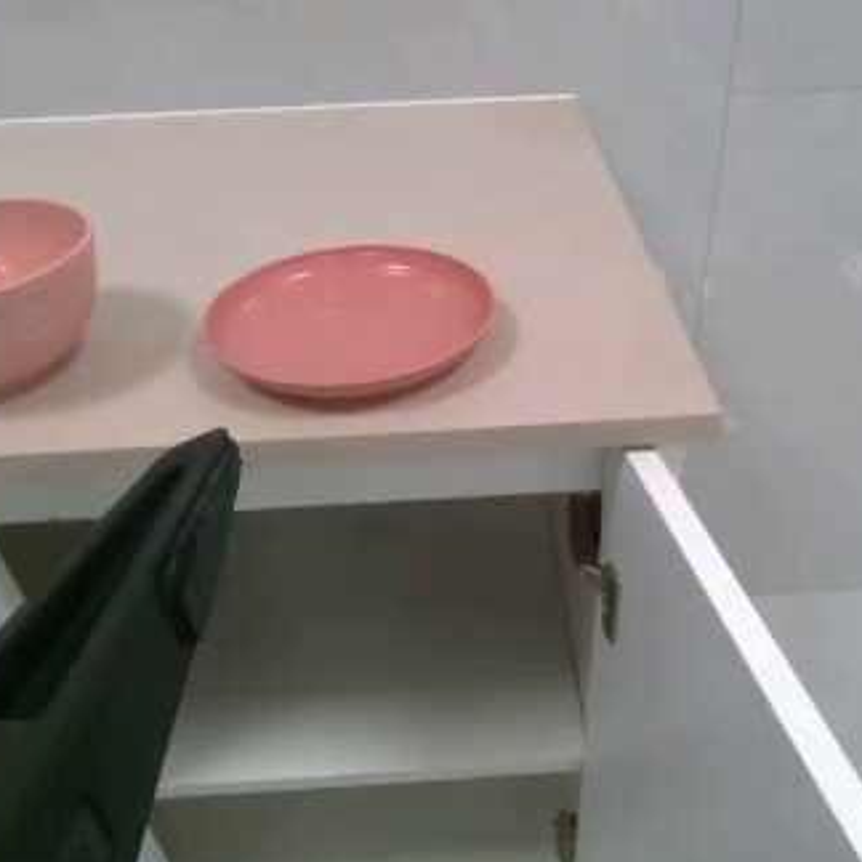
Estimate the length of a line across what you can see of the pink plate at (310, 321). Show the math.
Actual size ~ 16.6 cm
Edges: (206, 321), (490, 321)
Size in the image = 490 - 206 = 284 px
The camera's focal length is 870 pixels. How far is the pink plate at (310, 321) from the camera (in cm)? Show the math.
Distance from the camera = focal length * actual size / size in the image = 870 * 16.6 / 284 = 50.9 cm
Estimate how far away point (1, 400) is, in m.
0.48
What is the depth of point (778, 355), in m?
1.16
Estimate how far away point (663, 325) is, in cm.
51.9
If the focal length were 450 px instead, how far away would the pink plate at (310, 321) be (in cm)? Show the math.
Distance from the camera = focal length * actual size / size in the image = 450 * 16.6 / 284 = 26.3 cm
